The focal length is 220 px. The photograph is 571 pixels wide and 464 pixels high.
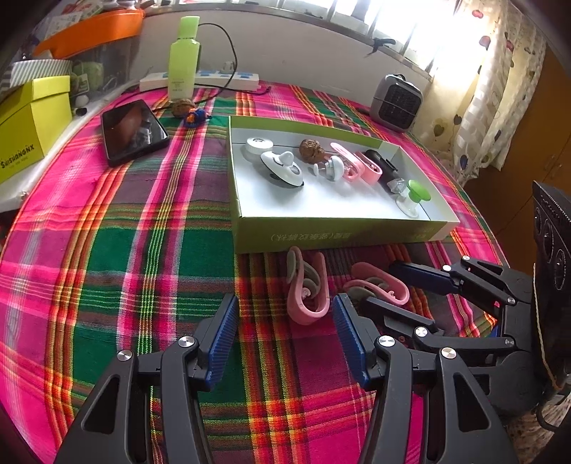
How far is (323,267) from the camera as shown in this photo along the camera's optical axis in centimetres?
14.8

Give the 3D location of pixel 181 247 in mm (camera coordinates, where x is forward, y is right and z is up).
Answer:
(137, -70, -4)

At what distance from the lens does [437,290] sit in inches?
5.36

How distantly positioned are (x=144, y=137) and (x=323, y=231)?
0.21 meters

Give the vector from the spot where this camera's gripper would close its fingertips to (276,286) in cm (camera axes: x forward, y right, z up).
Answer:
(0.9, -0.5, 0.6)

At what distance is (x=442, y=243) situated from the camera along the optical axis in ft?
0.71

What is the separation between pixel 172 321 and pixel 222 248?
0.06 metres

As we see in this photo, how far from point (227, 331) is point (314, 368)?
0.06 m

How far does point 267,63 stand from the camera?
1.490 feet

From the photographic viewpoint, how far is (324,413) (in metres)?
0.10

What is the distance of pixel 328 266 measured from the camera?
0.520ft

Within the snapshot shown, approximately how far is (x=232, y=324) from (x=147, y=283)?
6.4cm

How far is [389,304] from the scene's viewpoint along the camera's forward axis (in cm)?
12.3

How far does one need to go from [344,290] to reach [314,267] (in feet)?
0.09

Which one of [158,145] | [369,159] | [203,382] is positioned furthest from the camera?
[369,159]

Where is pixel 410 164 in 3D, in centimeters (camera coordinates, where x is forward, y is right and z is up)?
(25.4, 17.3, 10.9)

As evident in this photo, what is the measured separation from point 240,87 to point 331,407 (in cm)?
48.9

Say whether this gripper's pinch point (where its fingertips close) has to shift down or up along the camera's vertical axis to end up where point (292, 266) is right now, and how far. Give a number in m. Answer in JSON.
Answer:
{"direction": "up", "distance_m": 0.020}

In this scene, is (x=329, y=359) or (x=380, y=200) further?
(x=380, y=200)

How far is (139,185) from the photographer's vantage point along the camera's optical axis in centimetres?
15.9

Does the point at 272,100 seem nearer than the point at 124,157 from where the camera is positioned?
No

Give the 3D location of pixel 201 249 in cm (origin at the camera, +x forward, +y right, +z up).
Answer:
(14.1, -5.7, -0.5)

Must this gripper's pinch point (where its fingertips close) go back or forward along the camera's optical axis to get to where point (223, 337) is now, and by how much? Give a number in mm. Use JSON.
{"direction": "back", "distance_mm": 44}

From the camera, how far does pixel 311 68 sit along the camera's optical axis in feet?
1.59

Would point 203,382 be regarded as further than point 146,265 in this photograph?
No

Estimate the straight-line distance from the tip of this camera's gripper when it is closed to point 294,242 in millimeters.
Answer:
38

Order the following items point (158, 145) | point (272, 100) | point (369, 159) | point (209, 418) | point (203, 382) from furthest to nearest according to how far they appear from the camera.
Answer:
point (272, 100) → point (369, 159) → point (158, 145) → point (209, 418) → point (203, 382)
